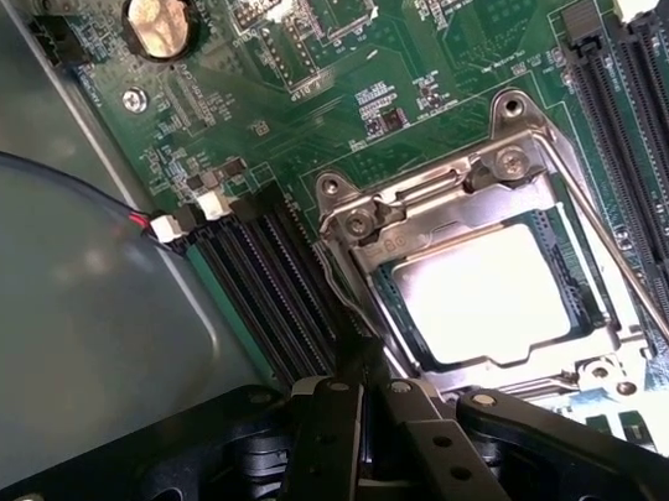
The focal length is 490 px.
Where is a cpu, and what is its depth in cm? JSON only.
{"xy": [496, 292], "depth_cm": 14.2}
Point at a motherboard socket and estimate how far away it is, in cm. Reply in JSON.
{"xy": [486, 202], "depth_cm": 13.3}
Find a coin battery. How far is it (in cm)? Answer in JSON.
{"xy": [157, 20], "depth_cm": 14.3}
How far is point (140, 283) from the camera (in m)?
0.161
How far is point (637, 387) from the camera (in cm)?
14.8
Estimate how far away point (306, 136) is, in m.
0.149
